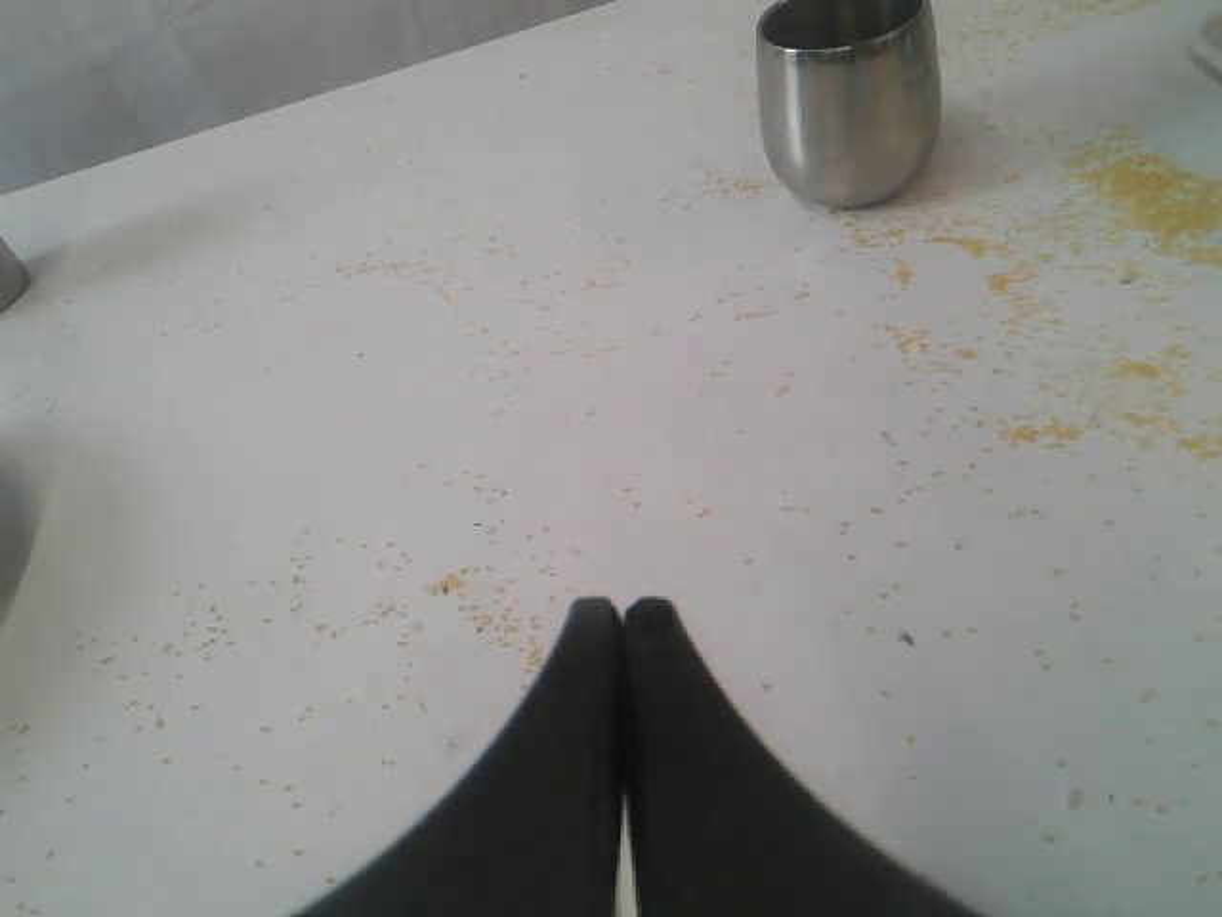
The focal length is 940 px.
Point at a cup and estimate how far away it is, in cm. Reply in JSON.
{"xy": [850, 85], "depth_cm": 36.0}
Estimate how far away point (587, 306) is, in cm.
40.7
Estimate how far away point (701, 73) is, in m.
0.546
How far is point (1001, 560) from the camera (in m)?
0.265
